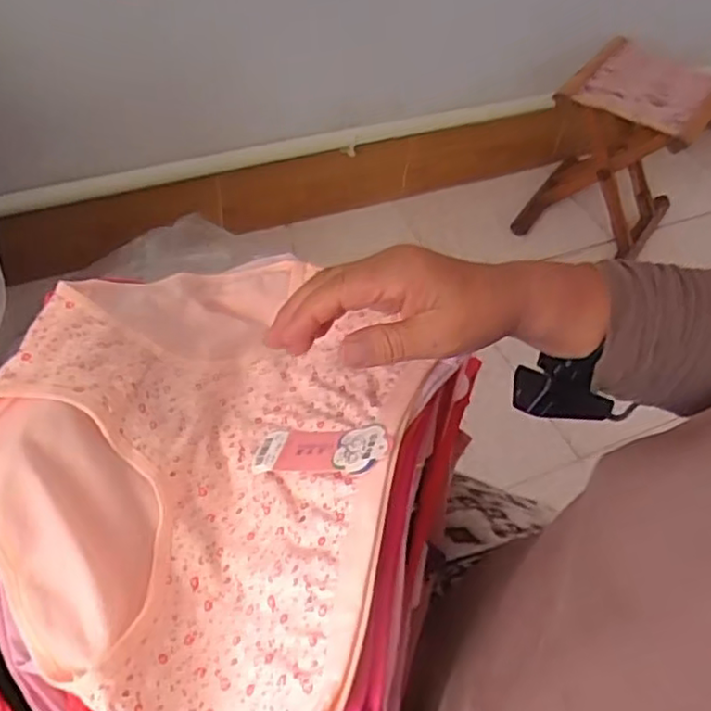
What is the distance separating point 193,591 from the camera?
373 mm

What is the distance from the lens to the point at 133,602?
0.349m

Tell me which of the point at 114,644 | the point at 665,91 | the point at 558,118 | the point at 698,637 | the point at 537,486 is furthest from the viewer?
the point at 558,118

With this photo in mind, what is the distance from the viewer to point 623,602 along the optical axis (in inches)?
11.01

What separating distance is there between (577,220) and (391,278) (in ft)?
4.040

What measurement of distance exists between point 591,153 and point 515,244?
0.929 ft

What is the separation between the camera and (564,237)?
1.485 meters

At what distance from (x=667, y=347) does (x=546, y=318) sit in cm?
8.3

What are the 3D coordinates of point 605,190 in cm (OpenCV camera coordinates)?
(51.6, -34.1, 139.1)

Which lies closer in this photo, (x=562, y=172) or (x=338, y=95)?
(x=338, y=95)

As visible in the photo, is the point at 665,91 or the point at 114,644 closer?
the point at 114,644

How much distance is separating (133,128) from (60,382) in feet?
2.470

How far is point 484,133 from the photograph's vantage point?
1.413 m

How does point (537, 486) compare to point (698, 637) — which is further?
point (537, 486)

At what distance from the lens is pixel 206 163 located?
115.7 centimetres

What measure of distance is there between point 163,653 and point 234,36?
63.0cm

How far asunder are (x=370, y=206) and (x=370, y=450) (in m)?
1.078

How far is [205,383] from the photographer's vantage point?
0.451 meters

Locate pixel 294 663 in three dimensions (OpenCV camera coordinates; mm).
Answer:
(-29, 146, 329)

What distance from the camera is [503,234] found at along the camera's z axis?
139.8 cm

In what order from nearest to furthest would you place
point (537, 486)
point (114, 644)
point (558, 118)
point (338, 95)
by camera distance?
point (114, 644)
point (338, 95)
point (537, 486)
point (558, 118)

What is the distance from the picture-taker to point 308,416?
17.15 inches

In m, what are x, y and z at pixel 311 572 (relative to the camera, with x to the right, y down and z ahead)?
(-0.023, 0.111, 0.353)
